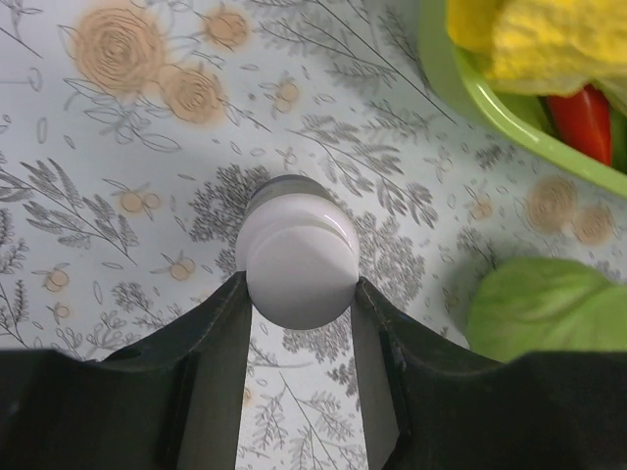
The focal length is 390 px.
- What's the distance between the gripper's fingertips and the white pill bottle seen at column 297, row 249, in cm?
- Around 2.8 cm
